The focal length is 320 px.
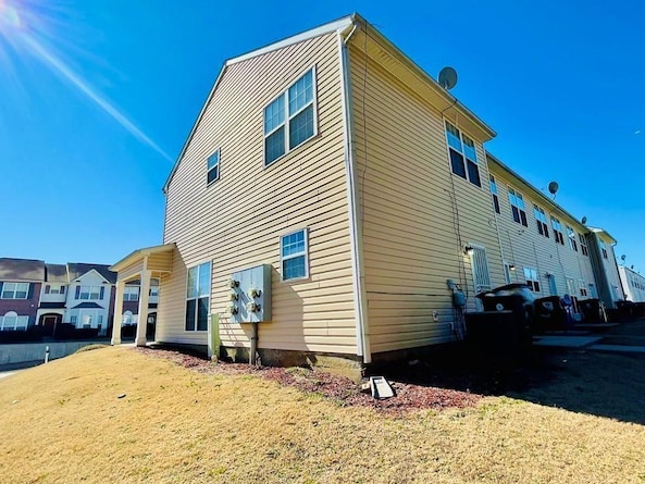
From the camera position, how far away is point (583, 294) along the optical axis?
19887 mm

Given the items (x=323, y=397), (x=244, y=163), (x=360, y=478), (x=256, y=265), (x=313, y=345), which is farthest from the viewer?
(x=244, y=163)

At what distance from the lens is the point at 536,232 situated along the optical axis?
15978 mm

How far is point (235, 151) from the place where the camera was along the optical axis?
9.47 metres

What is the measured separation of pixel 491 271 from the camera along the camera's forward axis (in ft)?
31.4

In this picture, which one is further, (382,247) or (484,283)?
(484,283)

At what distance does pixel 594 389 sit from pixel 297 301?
4707 mm

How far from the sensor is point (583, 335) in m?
9.74

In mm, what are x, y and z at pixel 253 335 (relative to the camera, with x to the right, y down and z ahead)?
(-1555, 2109, 7314)

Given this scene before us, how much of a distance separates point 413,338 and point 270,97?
6.79 m

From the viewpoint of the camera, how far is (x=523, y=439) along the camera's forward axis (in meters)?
3.11

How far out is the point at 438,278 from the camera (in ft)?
24.1

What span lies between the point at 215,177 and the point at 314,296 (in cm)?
616

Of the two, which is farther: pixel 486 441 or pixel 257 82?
pixel 257 82

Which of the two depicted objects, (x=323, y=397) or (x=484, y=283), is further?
(x=484, y=283)

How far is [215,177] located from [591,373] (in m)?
10.1

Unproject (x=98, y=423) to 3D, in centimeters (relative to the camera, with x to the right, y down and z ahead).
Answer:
(-309, 250, 447)

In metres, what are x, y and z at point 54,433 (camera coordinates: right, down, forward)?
(-3.59, 2.56, 4.35)

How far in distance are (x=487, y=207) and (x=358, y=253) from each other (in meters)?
6.94

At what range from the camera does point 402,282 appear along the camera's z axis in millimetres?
6244

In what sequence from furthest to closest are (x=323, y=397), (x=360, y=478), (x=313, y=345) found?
(x=313, y=345) → (x=323, y=397) → (x=360, y=478)

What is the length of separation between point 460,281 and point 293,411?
5696mm

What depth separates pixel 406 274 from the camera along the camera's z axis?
6374mm
